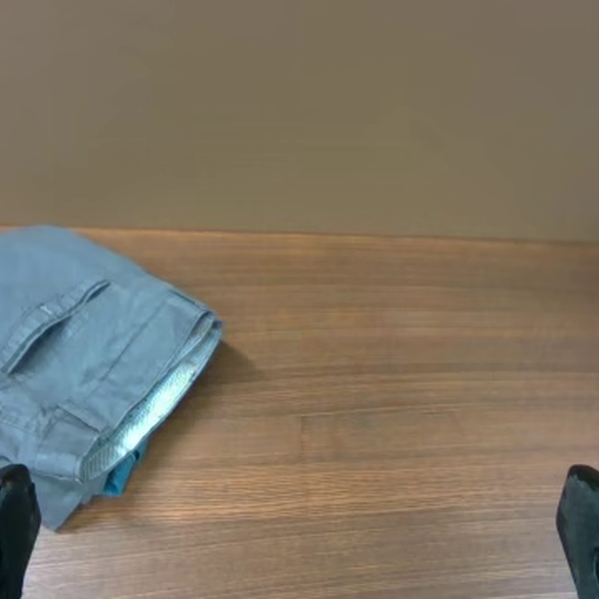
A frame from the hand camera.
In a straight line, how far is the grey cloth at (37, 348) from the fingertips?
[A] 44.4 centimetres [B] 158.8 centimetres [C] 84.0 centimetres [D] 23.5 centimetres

[A]

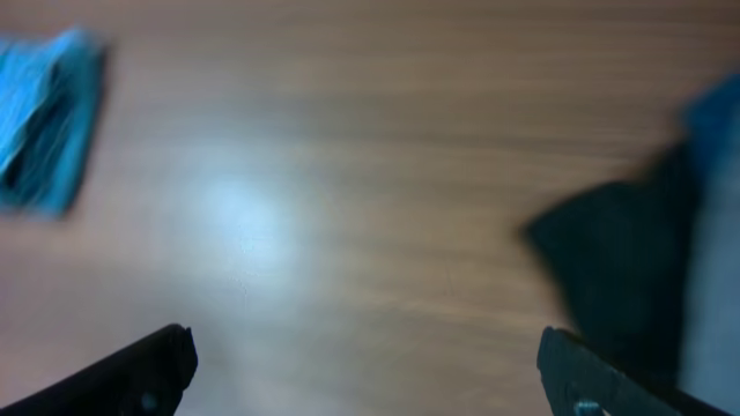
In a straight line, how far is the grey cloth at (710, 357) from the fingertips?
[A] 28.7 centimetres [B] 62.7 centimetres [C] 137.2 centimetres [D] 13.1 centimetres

[A]

